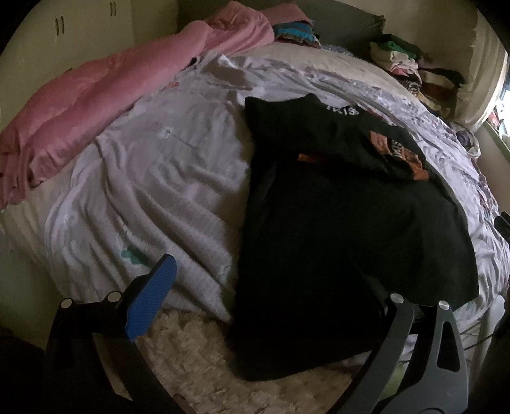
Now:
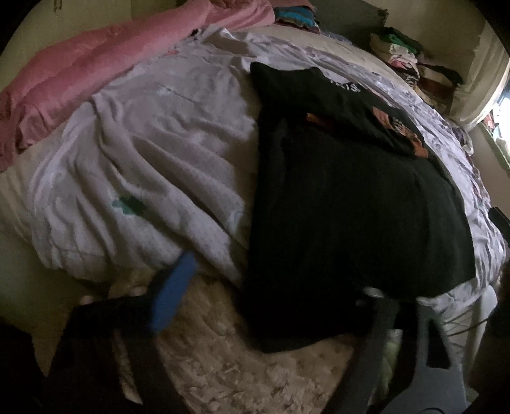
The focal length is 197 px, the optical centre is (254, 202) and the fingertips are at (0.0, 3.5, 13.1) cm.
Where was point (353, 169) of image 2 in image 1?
[342, 211]
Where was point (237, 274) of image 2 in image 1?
[228, 316]
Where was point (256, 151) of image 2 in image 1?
[246, 202]
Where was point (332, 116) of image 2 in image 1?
[324, 152]
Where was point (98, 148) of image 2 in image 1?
[105, 196]
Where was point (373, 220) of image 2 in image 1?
[359, 262]
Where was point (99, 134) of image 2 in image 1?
[105, 181]
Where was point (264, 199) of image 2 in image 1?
[249, 254]
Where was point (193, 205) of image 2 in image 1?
[189, 259]
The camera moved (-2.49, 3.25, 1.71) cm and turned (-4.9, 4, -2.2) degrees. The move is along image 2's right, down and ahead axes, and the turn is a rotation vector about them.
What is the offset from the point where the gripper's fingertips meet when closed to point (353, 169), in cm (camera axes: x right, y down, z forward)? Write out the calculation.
Same point in image 1: (342, 211)
Lens distortion: too large to triangulate
Depth ~ 19.9 cm
Right of the camera ~ 11.1 cm
Down from the camera ~ -3.8 cm
Offset = (right, down, depth) - fingertips = (11.1, -3.8, 19.9) - (0.0, 3.5, 13.1) = (11.1, -7.3, 6.8) cm
Is that point where the fingertips would close? no
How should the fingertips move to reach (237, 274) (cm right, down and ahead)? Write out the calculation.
Same point in image 1: (228, 316)
Lens distortion: too large to triangulate
Depth ~ 13.8 cm
Right of the camera ~ -1.3 cm
Down from the camera ~ 5.3 cm
Offset = (right, down, depth) - fingertips = (-1.3, 5.3, 13.8) - (0.0, 3.5, 13.1) = (-1.3, 1.8, 0.7) cm
Is that point where the fingertips would close? no
